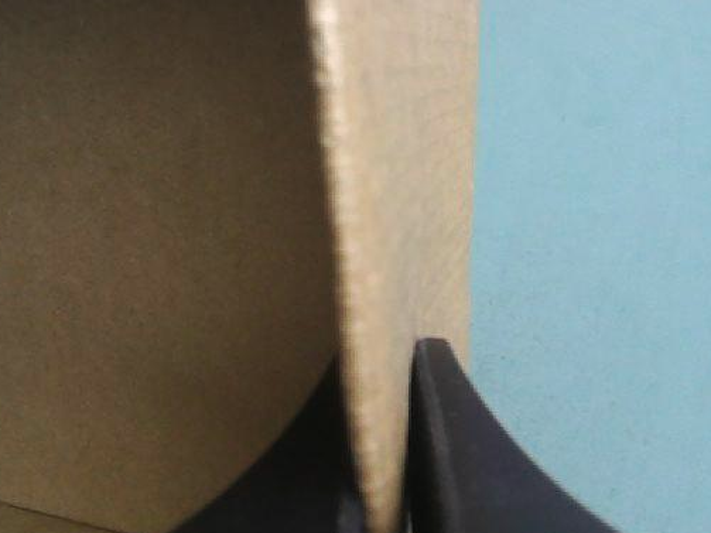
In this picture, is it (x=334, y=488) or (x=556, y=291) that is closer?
(x=334, y=488)

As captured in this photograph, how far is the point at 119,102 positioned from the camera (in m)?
0.185

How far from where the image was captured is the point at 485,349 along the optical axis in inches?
15.70

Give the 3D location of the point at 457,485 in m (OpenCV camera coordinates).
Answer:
(0.011, 0.024, 0.078)

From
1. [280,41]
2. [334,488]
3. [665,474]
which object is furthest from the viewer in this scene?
[665,474]

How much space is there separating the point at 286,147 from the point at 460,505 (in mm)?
118

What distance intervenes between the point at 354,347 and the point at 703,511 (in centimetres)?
38.4

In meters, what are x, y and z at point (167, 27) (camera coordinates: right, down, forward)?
(-0.048, -0.061, 0.176)

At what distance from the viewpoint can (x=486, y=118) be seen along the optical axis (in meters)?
0.430

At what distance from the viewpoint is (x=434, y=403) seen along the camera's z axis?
0.096m

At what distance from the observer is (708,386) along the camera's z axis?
40.4cm

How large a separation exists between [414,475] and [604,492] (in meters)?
0.327

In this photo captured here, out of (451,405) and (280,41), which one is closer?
(451,405)

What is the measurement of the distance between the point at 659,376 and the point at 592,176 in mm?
124

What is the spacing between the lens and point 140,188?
0.619 ft

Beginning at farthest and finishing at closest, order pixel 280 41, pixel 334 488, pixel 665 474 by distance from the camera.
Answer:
1. pixel 665 474
2. pixel 280 41
3. pixel 334 488

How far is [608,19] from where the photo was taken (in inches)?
17.80

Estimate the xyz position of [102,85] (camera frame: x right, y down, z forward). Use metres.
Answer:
(-0.067, -0.048, 0.185)

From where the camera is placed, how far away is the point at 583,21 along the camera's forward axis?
45.0 centimetres

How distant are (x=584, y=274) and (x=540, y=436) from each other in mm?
96

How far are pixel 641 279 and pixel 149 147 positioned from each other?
32.3 centimetres

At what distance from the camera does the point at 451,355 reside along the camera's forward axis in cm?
11.2
